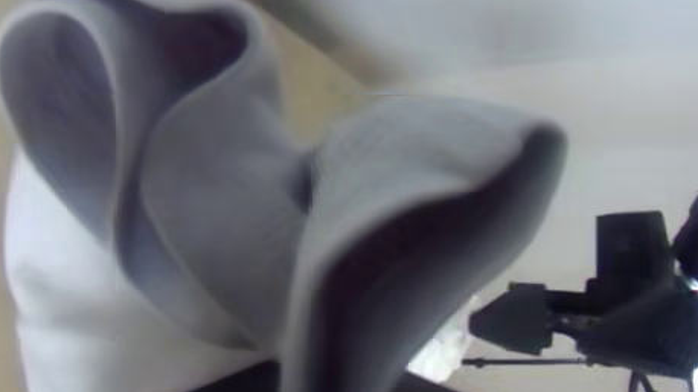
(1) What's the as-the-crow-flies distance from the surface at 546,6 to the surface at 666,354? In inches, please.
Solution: 29.6
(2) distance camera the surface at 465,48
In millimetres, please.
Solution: 1041
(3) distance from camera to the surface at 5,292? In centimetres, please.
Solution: 21.8
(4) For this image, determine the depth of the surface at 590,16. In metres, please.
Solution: 0.855
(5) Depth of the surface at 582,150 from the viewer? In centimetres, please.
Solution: 190.2
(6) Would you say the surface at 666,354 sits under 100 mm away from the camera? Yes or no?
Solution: No
